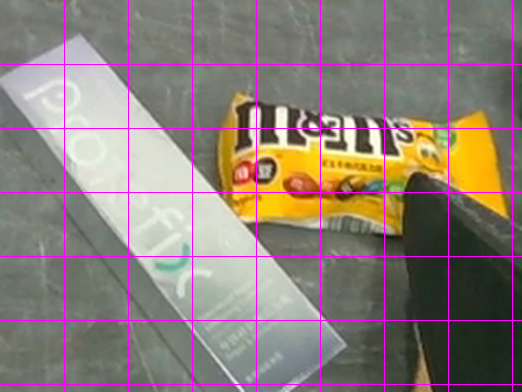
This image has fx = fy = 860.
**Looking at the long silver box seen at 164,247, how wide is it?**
Probably around 5 cm.

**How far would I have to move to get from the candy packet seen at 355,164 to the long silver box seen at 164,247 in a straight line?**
About 9 cm.

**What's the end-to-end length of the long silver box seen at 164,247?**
My estimate is 17 cm.

